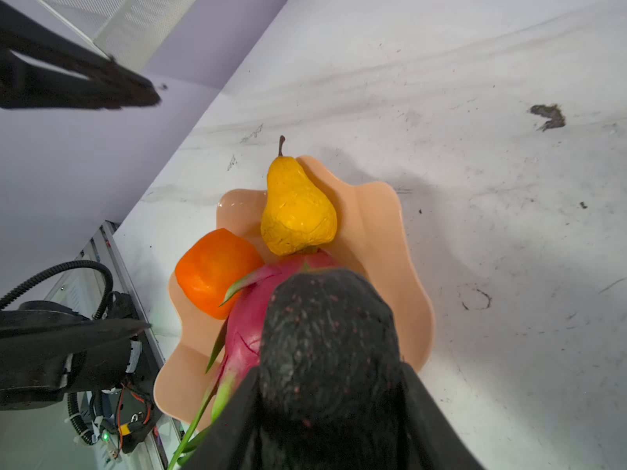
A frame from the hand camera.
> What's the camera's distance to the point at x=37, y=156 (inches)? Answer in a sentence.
The camera is separated from the point at x=37, y=156 by 18.3in.
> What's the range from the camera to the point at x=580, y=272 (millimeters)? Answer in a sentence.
The camera sees the point at x=580, y=272 at a depth of 178mm.
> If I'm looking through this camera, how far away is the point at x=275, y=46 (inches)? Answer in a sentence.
From the lens, the point at x=275, y=46 is about 19.4in away.
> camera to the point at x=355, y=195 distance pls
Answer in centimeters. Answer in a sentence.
From the viewpoint of this photo, the point at x=355, y=195 is 23.1cm away.
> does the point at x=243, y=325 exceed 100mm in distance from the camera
Yep
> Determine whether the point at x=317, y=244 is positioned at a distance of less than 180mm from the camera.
Nope
